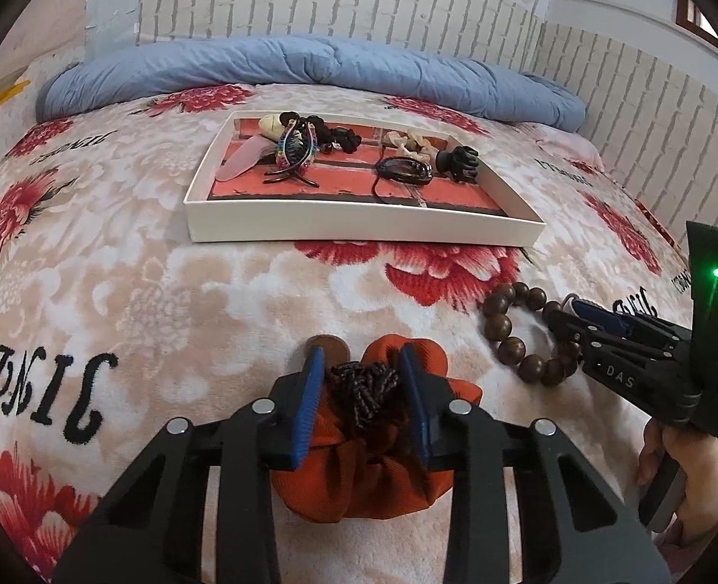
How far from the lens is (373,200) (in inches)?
10.28

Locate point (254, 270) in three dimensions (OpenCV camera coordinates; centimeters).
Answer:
(-6.9, -1.4, 18.3)

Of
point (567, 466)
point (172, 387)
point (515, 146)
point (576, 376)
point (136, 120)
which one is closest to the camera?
point (567, 466)

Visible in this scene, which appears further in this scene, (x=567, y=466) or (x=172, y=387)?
(x=172, y=387)

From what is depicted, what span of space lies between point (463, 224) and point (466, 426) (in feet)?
0.630

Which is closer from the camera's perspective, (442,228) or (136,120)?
(442,228)

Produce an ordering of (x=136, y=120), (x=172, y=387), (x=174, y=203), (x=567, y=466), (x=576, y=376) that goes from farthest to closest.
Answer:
1. (x=136, y=120)
2. (x=174, y=203)
3. (x=576, y=376)
4. (x=172, y=387)
5. (x=567, y=466)

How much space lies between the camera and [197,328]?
0.147 metres

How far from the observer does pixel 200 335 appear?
0.473 feet

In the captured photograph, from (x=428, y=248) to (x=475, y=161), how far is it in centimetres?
17.7

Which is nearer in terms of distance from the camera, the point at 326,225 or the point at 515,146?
the point at 326,225

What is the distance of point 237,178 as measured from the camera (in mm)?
246

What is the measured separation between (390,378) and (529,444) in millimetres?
56

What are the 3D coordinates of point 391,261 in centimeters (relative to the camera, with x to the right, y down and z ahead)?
(2.5, -2.3, 21.6)

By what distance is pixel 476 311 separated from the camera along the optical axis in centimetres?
19.8

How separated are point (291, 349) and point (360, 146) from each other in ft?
0.977

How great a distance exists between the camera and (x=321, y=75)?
23.85 inches

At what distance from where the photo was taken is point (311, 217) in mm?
191

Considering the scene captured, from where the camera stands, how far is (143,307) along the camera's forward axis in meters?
0.142

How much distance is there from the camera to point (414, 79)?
650 millimetres

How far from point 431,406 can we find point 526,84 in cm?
114.1

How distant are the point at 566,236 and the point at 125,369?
474mm

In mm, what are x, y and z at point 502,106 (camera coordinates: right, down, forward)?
(472, -603, 717)
